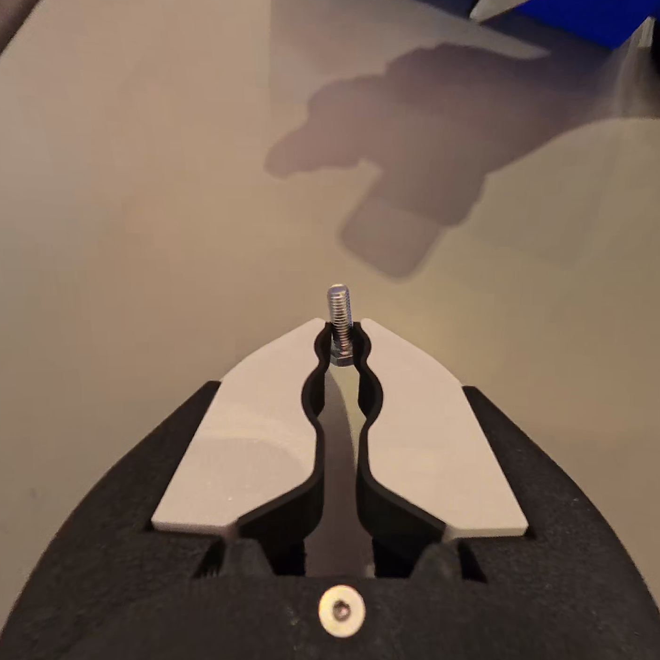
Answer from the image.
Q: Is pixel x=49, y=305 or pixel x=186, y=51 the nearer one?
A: Pixel x=49, y=305
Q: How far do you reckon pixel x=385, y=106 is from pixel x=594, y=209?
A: About 14.7 centimetres
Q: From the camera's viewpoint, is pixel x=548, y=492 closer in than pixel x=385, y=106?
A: Yes
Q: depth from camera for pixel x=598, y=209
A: About 23.4 centimetres
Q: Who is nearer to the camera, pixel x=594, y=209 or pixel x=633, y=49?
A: Pixel x=594, y=209
